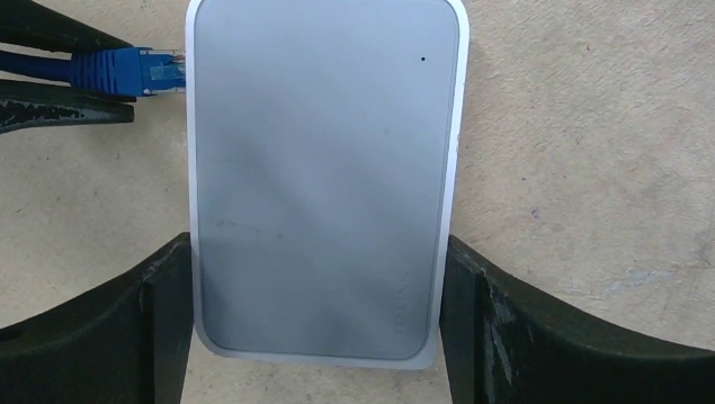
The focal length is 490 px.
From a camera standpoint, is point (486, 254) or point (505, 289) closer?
point (505, 289)

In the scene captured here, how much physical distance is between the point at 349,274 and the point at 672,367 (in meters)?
0.080

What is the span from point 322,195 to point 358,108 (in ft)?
0.079

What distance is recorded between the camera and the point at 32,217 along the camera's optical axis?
0.181 metres

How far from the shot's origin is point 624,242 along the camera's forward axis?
15.5cm

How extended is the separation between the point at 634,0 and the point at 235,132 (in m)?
0.117

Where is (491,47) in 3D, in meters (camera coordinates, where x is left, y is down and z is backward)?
(-0.040, -0.046, -0.148)

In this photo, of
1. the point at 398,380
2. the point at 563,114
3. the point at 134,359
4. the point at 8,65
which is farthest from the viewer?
the point at 398,380

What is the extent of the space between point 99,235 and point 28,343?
0.114 metres

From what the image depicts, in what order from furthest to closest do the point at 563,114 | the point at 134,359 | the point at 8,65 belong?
the point at 563,114, the point at 8,65, the point at 134,359

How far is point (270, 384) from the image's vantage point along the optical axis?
0.597 ft

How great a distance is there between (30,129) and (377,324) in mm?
146

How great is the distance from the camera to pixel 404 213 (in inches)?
5.08

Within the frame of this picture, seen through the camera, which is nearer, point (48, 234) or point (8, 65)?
point (8, 65)

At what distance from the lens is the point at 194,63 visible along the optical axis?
118 mm

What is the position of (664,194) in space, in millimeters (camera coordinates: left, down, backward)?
(-91, -2, -151)

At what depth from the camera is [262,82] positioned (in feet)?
0.392

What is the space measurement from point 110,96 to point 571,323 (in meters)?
0.126

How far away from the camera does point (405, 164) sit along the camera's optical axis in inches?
4.95

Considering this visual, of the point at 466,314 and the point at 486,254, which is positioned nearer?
the point at 466,314

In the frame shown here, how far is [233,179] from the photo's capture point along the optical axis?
0.126 m

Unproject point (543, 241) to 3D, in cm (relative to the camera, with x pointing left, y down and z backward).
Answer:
(-5.8, 1.2, -15.8)

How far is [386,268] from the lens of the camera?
0.438ft
